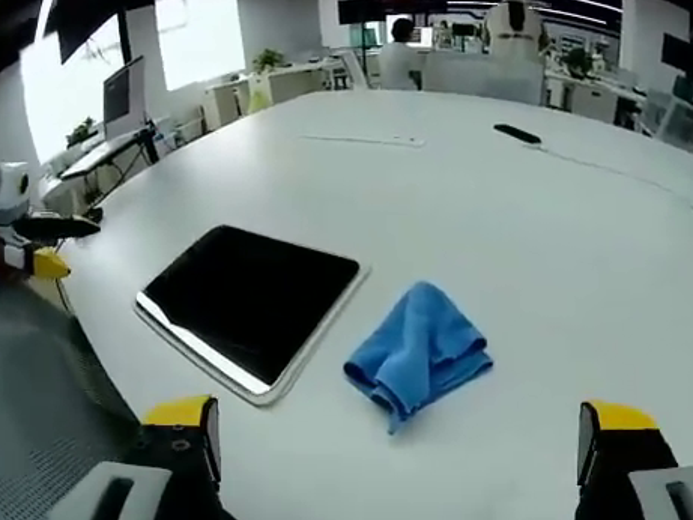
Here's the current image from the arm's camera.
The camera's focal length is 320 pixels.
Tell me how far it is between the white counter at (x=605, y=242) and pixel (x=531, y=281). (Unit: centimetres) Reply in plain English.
Measured point to point, the white counter at (x=605, y=242) and pixel (x=531, y=281) are 13.8 centimetres apart.
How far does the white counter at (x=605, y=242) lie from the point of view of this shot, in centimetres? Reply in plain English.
From where the picture was taken, the white counter at (x=605, y=242) is about 27.4 centimetres away.
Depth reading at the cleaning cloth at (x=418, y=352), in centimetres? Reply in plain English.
In this image, the depth of the cleaning cloth at (x=418, y=352) is roughly 18.9 centimetres.
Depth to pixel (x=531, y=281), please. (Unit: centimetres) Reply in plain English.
Pixel (x=531, y=281) is at a depth of 25.0 centimetres.
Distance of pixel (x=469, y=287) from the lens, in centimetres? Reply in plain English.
In this image, the depth of pixel (x=469, y=287) is roughly 25.7 centimetres.
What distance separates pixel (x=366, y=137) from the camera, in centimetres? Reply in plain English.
The camera is separated from pixel (x=366, y=137) by 60.1 centimetres.
